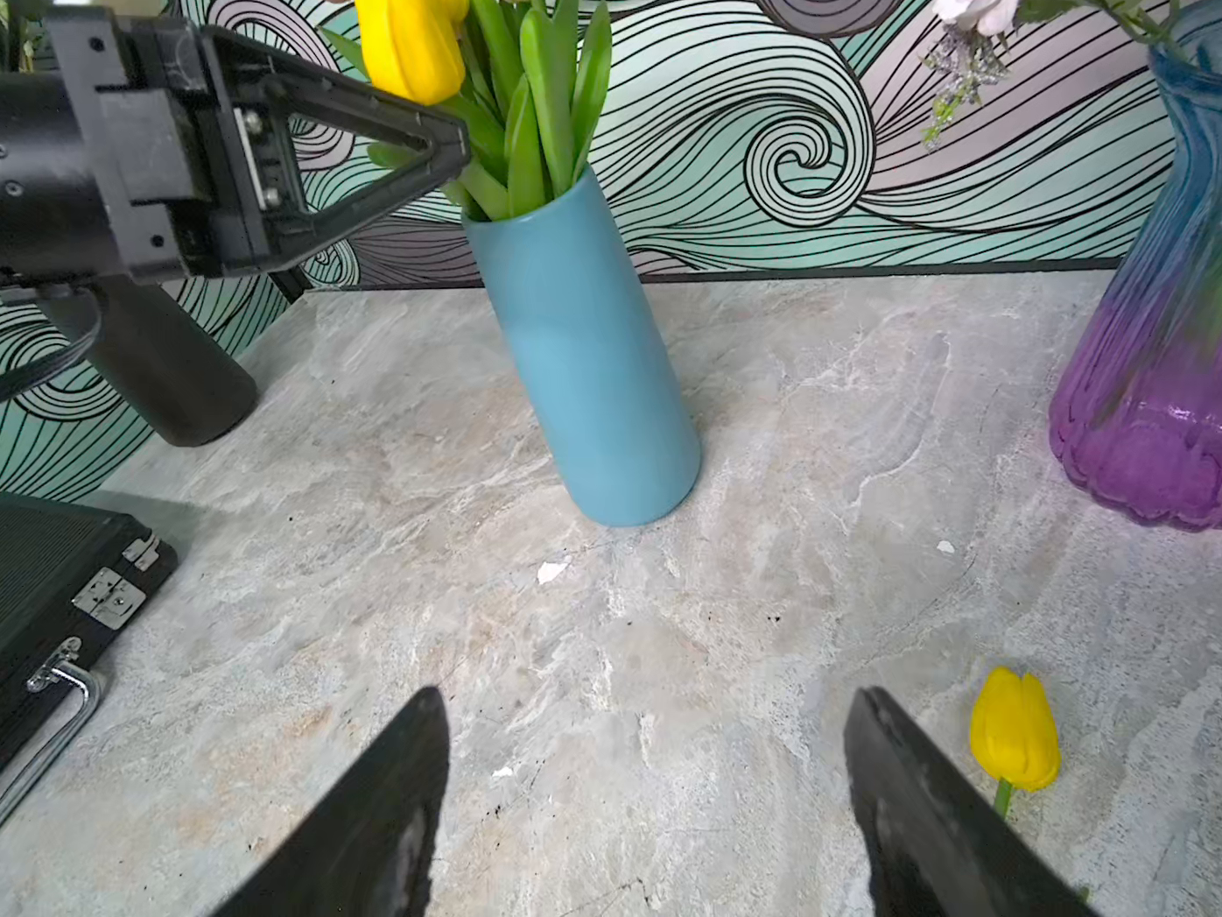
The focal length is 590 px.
Question: From where this photo was taken, how far away is the yellow tulip bud at pixel (1012, 725)?
Answer: 259 mm

Question: To grasp the blue vase at pixel (563, 284), what opening width is needed?
Answer: 84 mm

Question: Between the yellow tulip bud at pixel (1012, 725) and the blue vase at pixel (563, 284), what's the distance?
Answer: 277 mm

